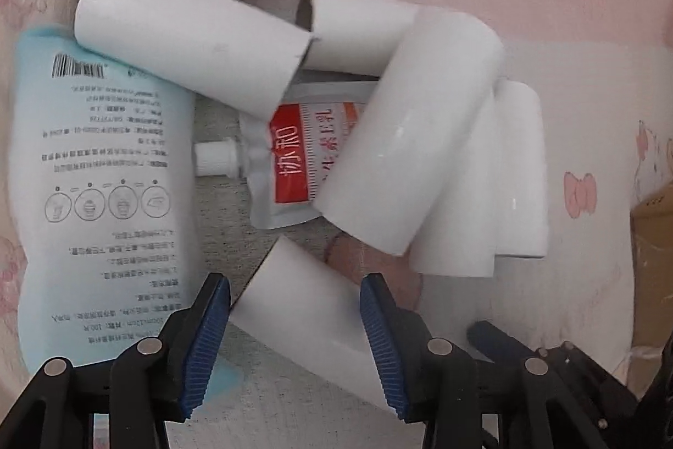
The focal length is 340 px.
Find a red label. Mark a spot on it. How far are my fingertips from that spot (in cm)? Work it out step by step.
Where the fingertips would meet: pixel (304, 285), depth: about 13.1 cm
Red label: pixel (288, 138), depth: about 14.4 cm
Ahead = object depth - fingertip depth = 14.4 - 13.1 = 1.3 cm
Right of the fingertips: about -0.7 cm
Down from the fingertips: about -6.0 cm
Distance = sqrt(ahead^2 + right^2 + down^2) = sqrt(1.3^2 + (-0.7)^2 + (-6.0)^2) = 6.2 cm
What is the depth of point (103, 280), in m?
0.101
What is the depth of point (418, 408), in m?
0.060
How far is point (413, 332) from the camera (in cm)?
8.1
